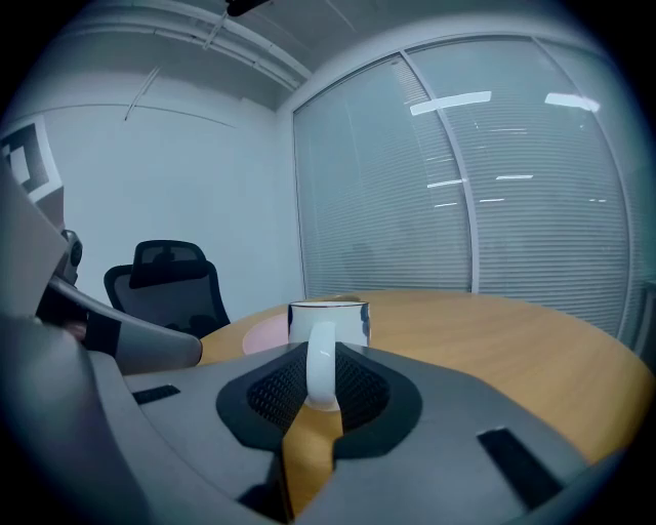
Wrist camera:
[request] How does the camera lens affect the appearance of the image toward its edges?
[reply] The wide-angle lens makes straight lines appear curved and leaves the corners dark.
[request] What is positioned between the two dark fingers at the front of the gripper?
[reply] The handle of a white mug is positioned between the two dark fingers.
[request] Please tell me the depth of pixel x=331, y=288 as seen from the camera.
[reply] 39.6 inches
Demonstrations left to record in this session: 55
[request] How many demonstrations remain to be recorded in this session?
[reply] There are 55 demonstrations left to record in this session.
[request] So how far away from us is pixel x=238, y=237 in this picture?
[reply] 37.8 inches
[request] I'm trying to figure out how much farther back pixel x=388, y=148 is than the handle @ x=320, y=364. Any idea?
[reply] 23.6 inches
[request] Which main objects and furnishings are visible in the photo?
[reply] A white mug, a pink disc, a wooden table, a black office chair and glass panels with blinds are visible, along with parts of the gripper.
